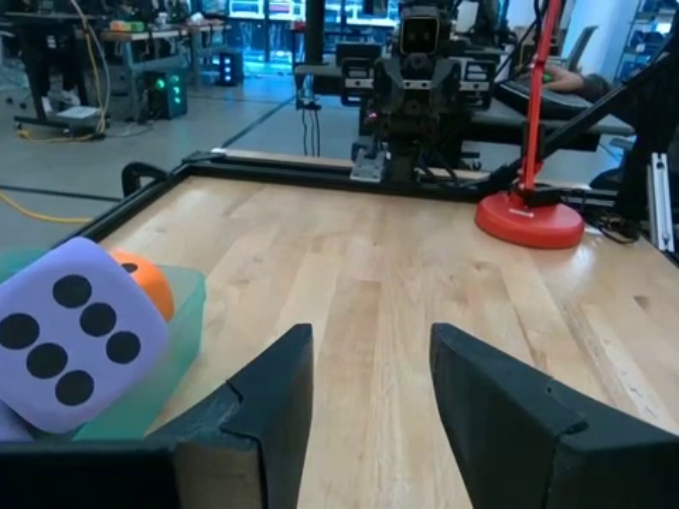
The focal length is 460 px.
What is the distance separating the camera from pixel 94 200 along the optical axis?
2.83 m

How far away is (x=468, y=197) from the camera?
0.75 m

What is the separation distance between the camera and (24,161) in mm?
3363

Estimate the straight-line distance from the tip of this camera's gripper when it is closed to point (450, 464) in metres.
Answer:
0.24

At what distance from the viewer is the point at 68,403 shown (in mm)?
196

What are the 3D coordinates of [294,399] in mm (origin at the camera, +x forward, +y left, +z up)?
(78, 8, -25)

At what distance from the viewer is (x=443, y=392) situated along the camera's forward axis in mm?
95

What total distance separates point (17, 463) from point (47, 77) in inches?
202.86

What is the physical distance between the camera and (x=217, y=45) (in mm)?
5440

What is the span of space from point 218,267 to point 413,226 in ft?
0.92

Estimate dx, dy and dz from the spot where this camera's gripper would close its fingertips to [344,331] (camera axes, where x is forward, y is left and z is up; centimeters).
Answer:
(31.7, 0.3, -5.2)

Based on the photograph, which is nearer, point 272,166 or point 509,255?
point 509,255

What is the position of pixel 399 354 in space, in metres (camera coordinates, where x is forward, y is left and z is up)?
(0.404, -0.053, -0.088)

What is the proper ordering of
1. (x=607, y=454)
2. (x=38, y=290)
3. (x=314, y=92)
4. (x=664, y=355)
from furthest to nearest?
(x=314, y=92) → (x=664, y=355) → (x=38, y=290) → (x=607, y=454)

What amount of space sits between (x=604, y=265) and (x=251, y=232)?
456mm

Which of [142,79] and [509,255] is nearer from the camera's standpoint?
[509,255]

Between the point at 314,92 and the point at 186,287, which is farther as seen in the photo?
the point at 314,92

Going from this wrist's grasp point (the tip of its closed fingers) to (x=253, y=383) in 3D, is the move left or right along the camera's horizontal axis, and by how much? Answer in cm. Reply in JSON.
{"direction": "left", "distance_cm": 2.1}

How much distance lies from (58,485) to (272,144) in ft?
12.90

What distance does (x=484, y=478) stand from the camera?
0.08 metres

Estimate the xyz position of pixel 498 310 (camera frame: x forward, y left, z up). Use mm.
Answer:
(475, -164, -58)

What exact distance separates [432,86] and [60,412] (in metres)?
0.47

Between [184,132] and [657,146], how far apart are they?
4.28 metres

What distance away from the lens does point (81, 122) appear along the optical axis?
158.85 inches

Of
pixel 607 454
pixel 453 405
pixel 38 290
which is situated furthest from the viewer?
pixel 38 290

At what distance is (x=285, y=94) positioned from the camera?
5.26m

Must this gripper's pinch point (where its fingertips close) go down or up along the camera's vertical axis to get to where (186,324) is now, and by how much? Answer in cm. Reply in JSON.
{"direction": "down", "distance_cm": 3.3}
